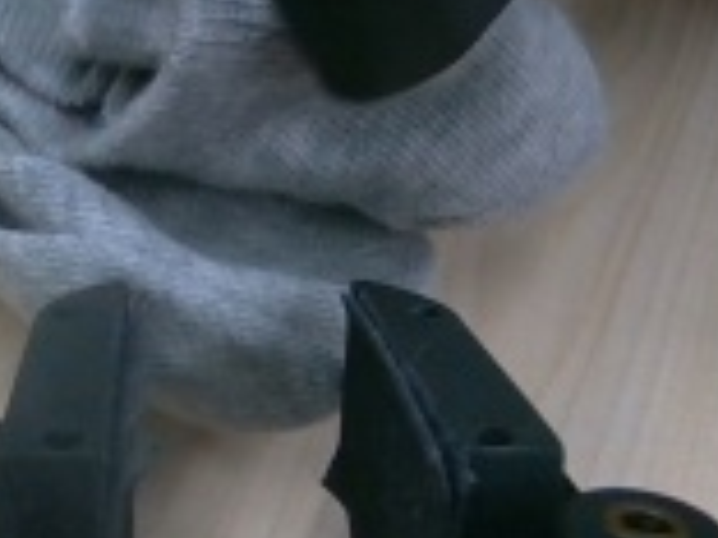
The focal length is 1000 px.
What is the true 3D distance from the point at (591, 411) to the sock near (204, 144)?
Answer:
3.2 in
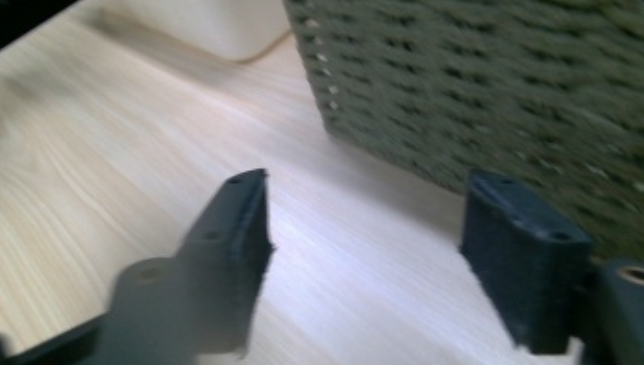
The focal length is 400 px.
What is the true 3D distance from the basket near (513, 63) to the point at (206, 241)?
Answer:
4.2 in
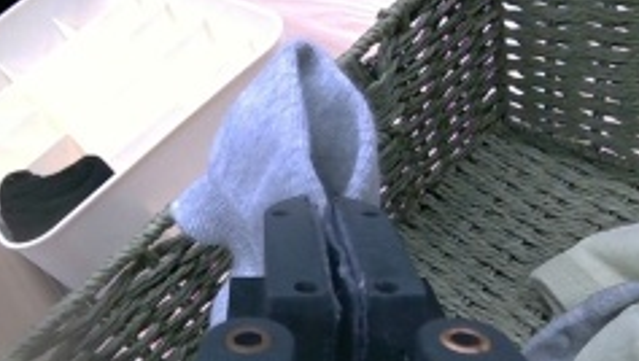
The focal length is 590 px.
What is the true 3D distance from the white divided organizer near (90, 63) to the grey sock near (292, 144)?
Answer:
14.9 in
